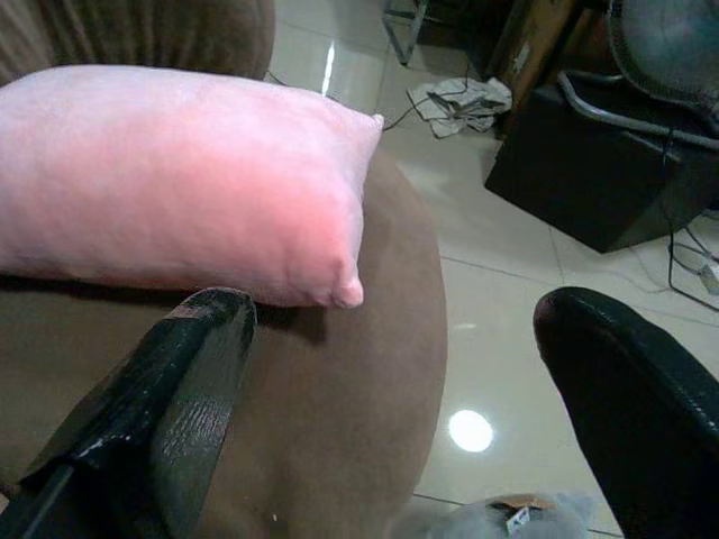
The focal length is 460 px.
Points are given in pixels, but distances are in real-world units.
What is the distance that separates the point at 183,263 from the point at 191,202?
46 mm

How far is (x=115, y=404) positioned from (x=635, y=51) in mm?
1256

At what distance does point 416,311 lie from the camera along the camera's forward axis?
49.8 cm

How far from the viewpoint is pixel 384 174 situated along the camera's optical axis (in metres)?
0.64

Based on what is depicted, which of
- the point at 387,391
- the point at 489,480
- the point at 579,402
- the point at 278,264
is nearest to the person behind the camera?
the point at 579,402

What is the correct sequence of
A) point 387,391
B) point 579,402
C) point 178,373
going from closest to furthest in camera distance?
point 178,373
point 579,402
point 387,391

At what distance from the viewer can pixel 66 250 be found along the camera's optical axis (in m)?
0.34

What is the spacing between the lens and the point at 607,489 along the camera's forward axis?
0.08 meters

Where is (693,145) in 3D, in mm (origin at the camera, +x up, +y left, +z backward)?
(300, -787, -1098)

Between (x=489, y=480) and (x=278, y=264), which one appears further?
(x=489, y=480)

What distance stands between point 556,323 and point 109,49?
651 millimetres

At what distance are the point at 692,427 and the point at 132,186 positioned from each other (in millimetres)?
342

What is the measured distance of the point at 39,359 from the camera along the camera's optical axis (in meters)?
0.37

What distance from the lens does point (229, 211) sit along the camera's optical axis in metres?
0.32

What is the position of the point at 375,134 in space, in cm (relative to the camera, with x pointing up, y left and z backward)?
(14.4, -1.3, -48.6)

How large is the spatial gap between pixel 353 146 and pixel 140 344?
0.37 metres

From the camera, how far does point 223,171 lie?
32.5 cm

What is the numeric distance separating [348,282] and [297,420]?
133 millimetres

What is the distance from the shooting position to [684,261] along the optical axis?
53.20 inches

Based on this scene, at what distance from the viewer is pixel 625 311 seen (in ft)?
0.27

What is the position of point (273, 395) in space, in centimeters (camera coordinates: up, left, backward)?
(-10.3, 7.4, -38.1)

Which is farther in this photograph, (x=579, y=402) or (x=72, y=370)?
(x=72, y=370)

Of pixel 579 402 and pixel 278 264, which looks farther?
pixel 278 264
